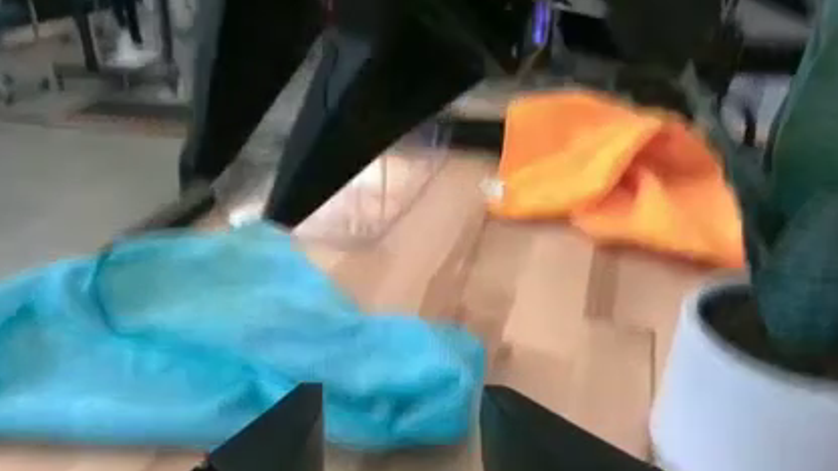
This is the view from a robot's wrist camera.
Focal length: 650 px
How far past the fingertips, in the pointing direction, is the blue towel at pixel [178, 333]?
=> About 268 mm, forward only.
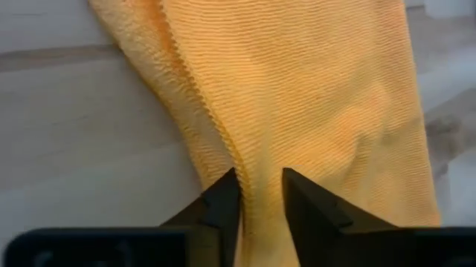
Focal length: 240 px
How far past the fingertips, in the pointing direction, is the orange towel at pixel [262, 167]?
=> About 6 mm, forward only.
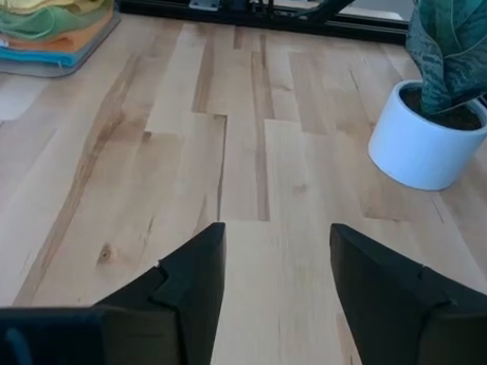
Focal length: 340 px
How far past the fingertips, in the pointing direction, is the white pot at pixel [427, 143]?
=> About 221 mm, forward only.
